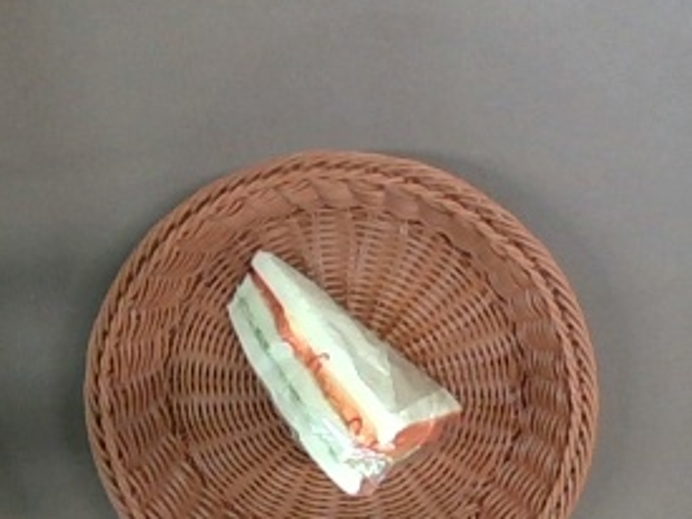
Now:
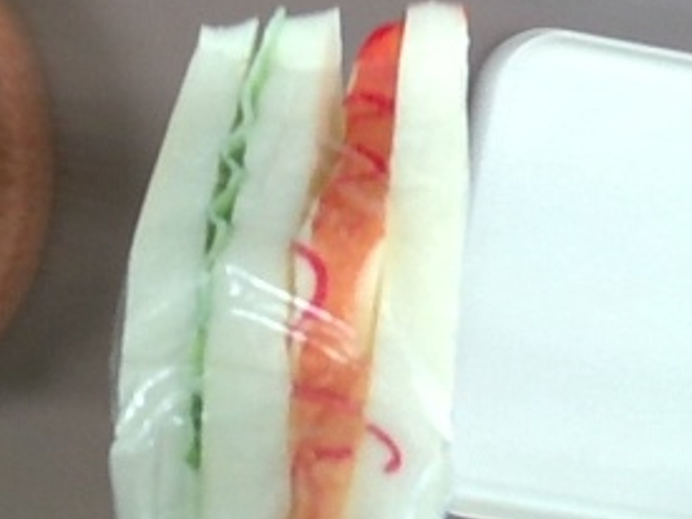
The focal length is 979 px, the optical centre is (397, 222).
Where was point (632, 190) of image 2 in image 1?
out of view
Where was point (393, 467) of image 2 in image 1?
moved
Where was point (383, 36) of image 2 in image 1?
moved
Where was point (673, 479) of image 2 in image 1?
out of view
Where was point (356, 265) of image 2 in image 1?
out of view
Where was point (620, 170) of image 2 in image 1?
out of view
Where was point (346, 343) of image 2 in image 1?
out of view
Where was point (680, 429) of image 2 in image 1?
out of view
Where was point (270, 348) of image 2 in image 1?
out of view
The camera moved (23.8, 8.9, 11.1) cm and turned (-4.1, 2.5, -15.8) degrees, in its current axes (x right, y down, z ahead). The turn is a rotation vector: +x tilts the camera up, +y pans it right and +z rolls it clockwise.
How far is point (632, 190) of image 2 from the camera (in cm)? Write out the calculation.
Same point in image 1: out of view, so can't triangulate
Depth by eye ≈ 50.2 cm
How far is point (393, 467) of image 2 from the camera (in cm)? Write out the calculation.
Same point in image 1: it moved, so can't triangulate
Depth by eye ≈ 12.2 cm
